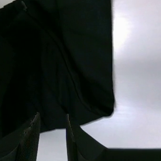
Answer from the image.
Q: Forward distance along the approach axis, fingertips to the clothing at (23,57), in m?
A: 0.138 metres
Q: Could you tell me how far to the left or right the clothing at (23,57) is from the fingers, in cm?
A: left: 5.0 centimetres
